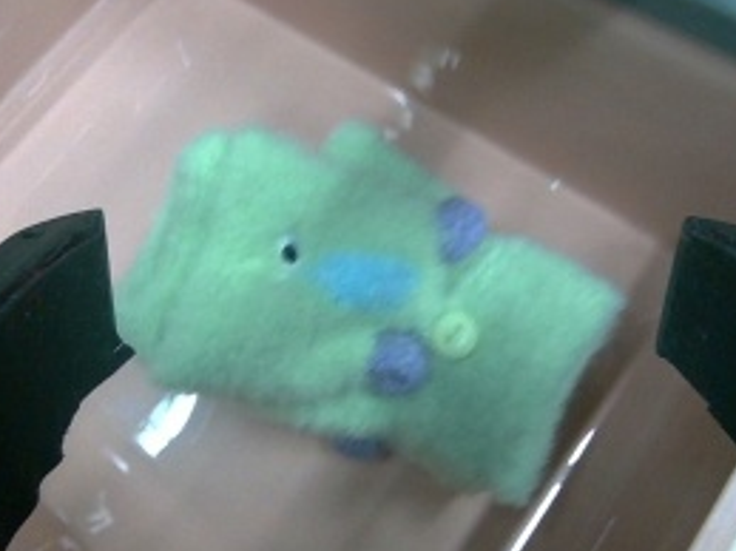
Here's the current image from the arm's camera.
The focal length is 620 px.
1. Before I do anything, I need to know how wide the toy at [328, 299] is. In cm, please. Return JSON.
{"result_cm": 7.3}
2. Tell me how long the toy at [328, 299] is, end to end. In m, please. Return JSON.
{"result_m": 0.106}
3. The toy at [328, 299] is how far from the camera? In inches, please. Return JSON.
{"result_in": 5.6}
